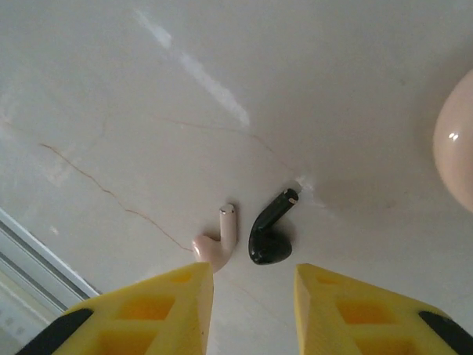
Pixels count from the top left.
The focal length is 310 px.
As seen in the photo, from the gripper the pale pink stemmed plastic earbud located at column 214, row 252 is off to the left.
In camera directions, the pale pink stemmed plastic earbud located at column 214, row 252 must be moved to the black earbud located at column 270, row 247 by 2 cm to the right, 0 cm up and 1 cm back.
